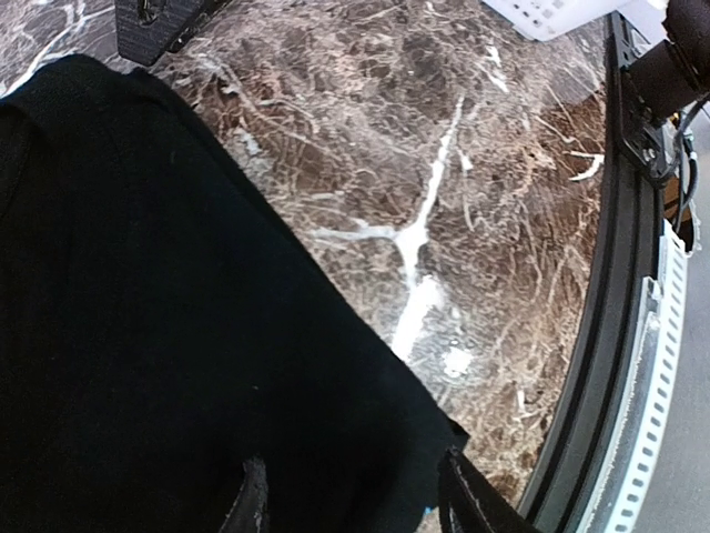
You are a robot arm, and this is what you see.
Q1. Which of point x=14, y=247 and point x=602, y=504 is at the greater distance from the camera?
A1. point x=602, y=504

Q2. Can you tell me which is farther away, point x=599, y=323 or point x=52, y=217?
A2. point x=599, y=323

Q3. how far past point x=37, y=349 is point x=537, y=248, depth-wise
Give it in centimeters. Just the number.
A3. 9.6

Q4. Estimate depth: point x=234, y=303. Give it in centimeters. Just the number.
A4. 11.1

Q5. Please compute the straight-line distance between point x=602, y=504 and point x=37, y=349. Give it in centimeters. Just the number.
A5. 28.7

